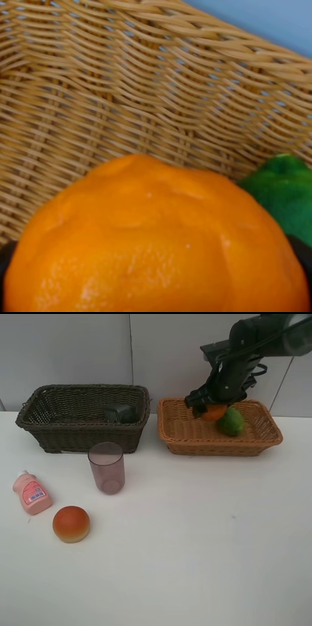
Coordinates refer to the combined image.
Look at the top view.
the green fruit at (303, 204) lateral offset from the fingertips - 6.2 centimeters right
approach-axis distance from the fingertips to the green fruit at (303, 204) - 4.1 centimeters
